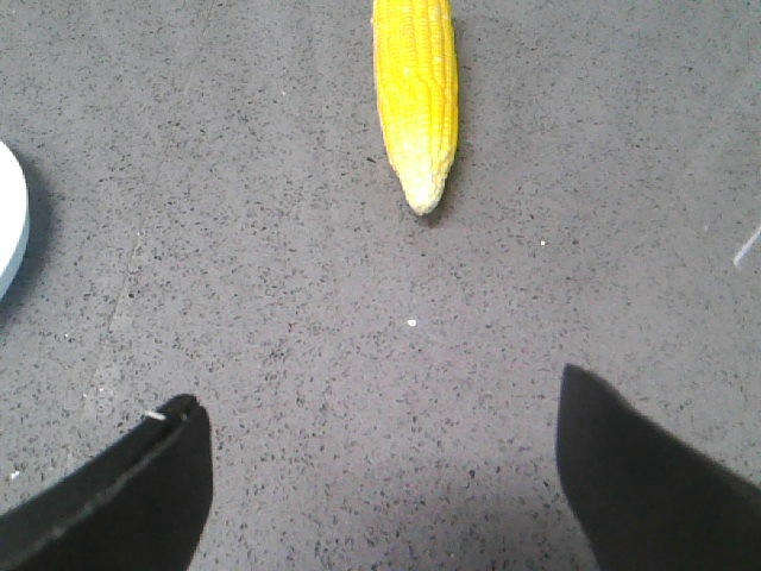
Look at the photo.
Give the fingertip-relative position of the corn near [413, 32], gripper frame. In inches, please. 0.6 to the right, 3.2 up and 10.8 forward
